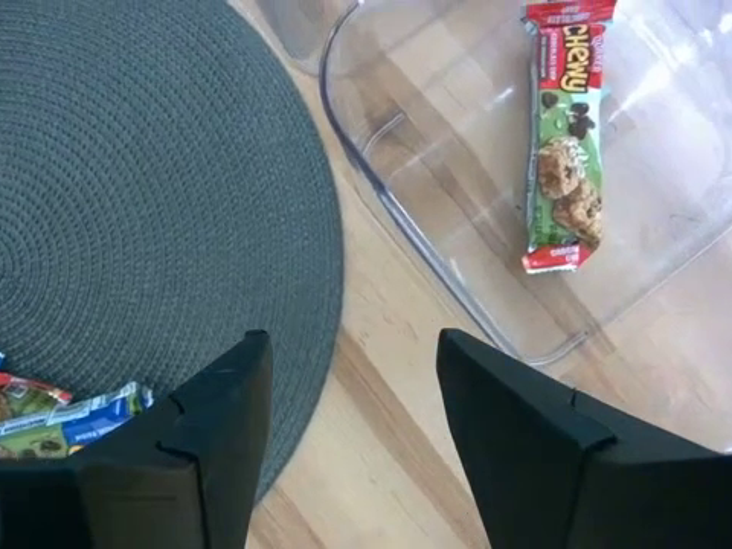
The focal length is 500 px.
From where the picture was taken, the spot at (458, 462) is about 24.5 cm away.
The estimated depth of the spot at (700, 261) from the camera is 25.7 cm.
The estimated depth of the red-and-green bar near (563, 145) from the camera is 23.4 cm.
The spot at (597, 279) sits 25.4 cm from the camera.
